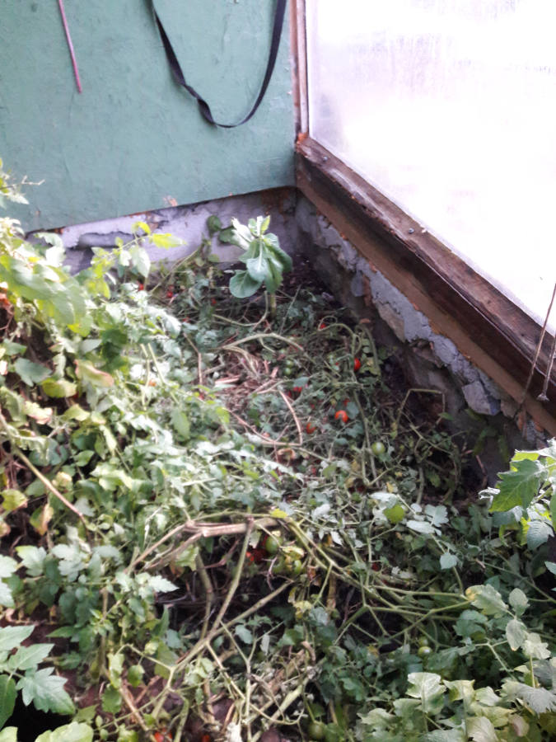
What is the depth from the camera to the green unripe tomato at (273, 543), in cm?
137.3
